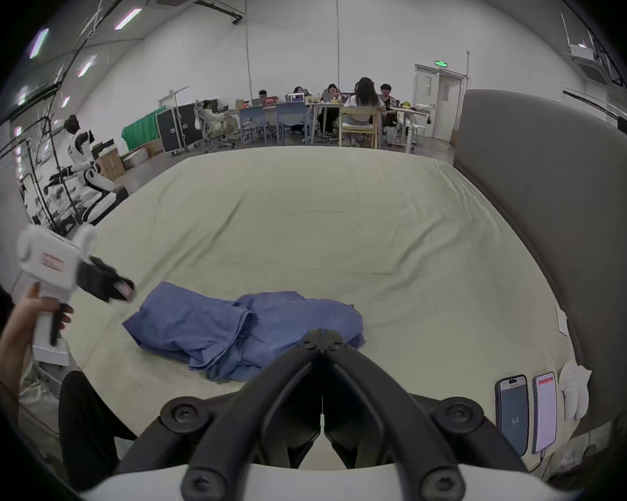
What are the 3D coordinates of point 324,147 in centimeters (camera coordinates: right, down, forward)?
(6.3, -66.1, 117.6)

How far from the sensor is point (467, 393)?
0.197 metres

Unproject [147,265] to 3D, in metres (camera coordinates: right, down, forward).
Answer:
(-0.467, 0.043, 0.437)

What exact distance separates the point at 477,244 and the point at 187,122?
20.522 ft

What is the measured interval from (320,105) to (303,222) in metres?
3.303

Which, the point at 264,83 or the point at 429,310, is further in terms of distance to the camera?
the point at 264,83

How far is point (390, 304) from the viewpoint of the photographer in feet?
1.116

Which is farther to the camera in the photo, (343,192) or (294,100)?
(294,100)

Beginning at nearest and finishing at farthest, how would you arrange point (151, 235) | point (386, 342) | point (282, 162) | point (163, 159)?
point (386, 342) < point (151, 235) < point (282, 162) < point (163, 159)

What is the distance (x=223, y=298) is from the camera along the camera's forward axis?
362 millimetres

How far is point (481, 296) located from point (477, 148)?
87.3 cm

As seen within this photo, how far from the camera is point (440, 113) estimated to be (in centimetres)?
426.6

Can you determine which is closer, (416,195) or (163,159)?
(416,195)

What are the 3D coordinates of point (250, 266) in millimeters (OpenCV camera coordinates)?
(-137, 34, 425)

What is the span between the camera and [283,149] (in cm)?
116.8

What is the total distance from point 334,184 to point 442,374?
66.3cm

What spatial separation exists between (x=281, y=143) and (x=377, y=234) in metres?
3.469

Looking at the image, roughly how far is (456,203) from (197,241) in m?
0.881

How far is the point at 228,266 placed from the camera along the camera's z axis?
42.8 centimetres

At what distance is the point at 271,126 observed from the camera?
3.478m

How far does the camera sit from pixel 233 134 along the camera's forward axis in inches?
148.38

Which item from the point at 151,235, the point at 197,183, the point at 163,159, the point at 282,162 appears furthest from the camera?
the point at 163,159

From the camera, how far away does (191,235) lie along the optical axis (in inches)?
20.59
